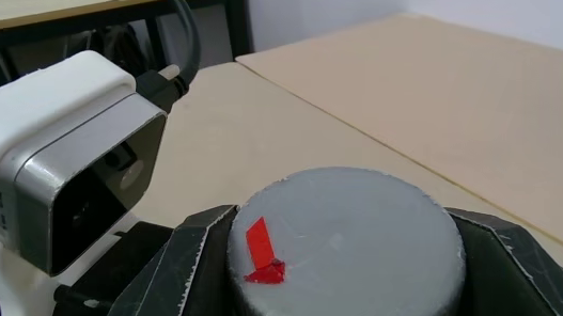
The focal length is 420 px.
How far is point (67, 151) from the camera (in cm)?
9.8
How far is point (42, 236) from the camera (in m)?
0.102
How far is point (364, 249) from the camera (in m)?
0.081
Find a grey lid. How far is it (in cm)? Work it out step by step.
Position in the image: (369, 250)
Endpoints: (230, 269), (464, 269)
Span in pixels = 464 - 230 = 234 px
Physical span ≈ 4.4 cm
Distance = focal length · physical span / span in pixels = 420 · 4.4 / 234 = 7.9 cm
